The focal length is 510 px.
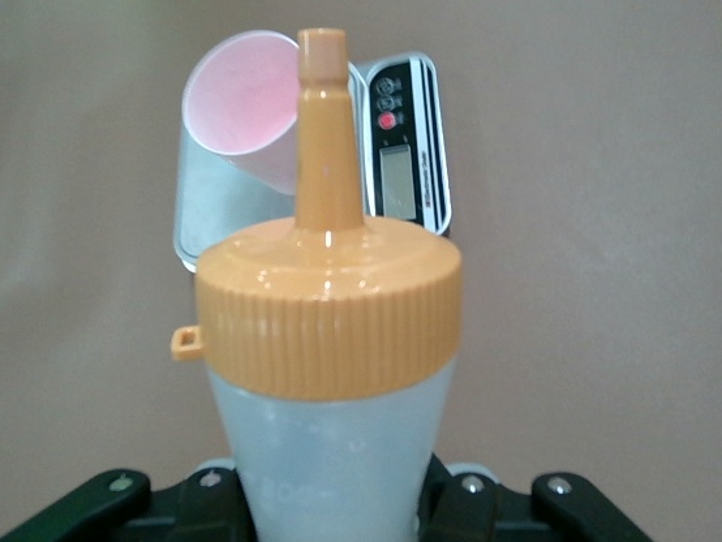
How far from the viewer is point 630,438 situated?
0.282 meters

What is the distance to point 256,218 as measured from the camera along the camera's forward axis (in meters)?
0.358

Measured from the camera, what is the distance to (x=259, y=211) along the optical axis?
358 mm

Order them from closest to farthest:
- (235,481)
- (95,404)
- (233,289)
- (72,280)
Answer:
(233,289) < (235,481) < (95,404) < (72,280)

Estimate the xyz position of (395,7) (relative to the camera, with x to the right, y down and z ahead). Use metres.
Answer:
(0.029, -0.220, 0.412)

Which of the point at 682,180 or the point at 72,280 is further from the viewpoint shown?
the point at 72,280

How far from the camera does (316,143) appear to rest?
3.61 inches

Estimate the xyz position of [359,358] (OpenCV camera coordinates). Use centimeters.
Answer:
(0.0, 1.4, 8.1)

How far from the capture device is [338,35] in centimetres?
8.9

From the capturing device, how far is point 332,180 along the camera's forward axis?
0.305ft

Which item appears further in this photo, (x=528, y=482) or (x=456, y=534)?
(x=528, y=482)

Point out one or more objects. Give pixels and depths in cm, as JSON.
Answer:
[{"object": "scale", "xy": [404, 143], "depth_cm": 35.2}, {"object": "cup", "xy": [248, 108], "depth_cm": 27.8}]

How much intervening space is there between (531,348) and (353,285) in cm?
25.8

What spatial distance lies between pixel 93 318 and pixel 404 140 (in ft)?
0.954

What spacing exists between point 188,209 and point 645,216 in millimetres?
315

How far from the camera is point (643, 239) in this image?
306 mm

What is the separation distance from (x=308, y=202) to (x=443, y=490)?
74 millimetres

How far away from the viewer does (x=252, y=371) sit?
85 millimetres
